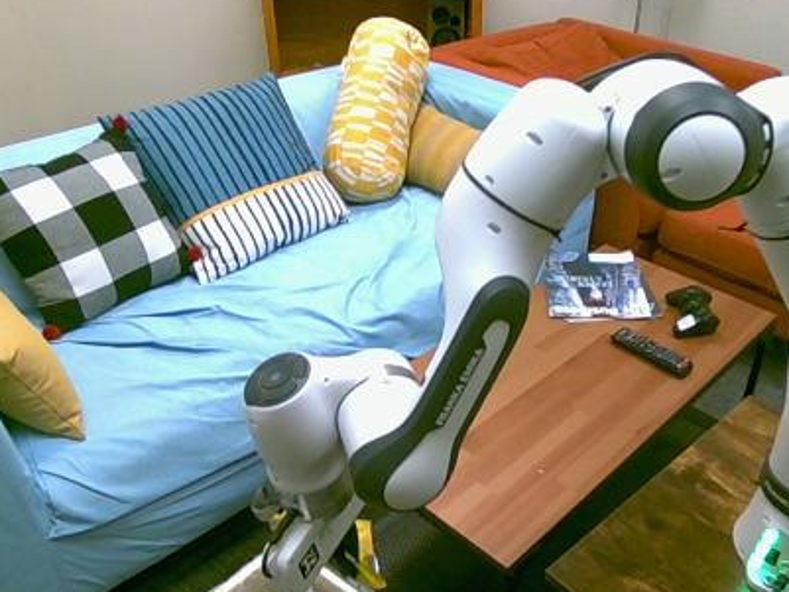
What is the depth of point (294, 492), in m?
0.80
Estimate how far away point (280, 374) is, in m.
0.75
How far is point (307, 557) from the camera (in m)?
0.84
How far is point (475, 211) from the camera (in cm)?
68.3
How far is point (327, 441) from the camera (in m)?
0.78
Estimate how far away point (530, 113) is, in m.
0.66
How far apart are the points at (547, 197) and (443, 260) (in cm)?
11.0
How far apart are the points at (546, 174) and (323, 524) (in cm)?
45.8
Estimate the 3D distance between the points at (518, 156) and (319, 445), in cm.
33.9
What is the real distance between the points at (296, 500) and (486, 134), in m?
0.42
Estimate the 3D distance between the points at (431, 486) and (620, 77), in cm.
41.2
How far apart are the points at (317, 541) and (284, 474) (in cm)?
10.9
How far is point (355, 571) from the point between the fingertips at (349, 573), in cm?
1.5
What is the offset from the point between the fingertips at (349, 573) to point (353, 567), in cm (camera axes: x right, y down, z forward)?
0.8, -1.3, -1.8
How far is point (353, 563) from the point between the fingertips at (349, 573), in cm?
2.9
